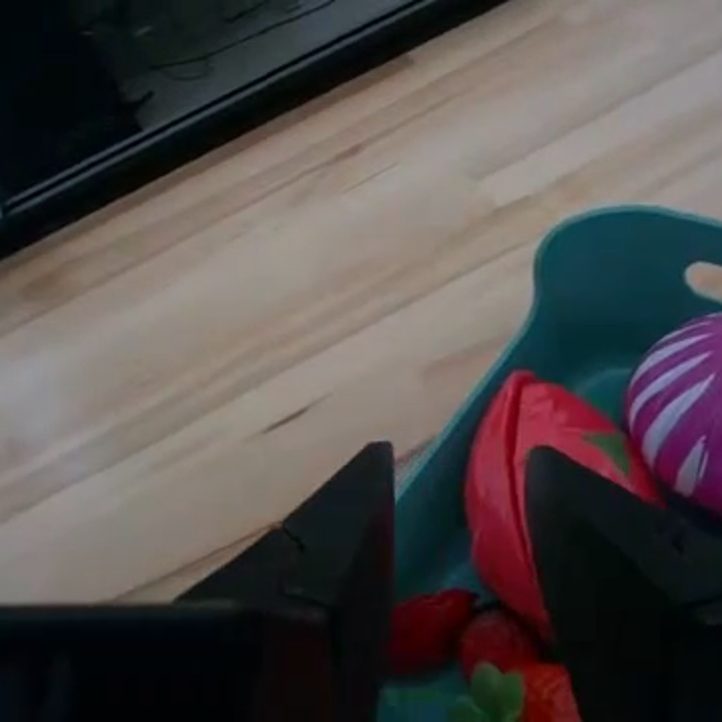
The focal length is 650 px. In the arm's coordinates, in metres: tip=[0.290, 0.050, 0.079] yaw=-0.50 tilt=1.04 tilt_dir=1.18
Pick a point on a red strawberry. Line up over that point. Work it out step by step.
Red strawberry: pixel (432, 614)
Where the gripper would land: (485, 589)
Offset right in the picture ~ -0.014 m
Offset up in the picture ~ -0.001 m
Picture right, in the arm's axes = (cos(yaw), sin(yaw)) = (cos(-0.50), sin(-0.50)) = (0.878, -0.479)
Picture up, in the arm's axes = (-sin(yaw), cos(yaw)) = (0.479, 0.878)
Move = offset right * picture right + offset up * picture up = -0.014 * (0.878, -0.479) + (-0.001) * (0.479, 0.878) = (-0.013, 0.006) m
Target = tip + move = (0.290, 0.050) + (-0.013, 0.006) = (0.277, 0.056) m
Distance to move = sqrt((-0.013)**2 + 0.006**2) = 0.014 m
Lined up already (within 0.02 m)? 0.014 < 0.02, so yes
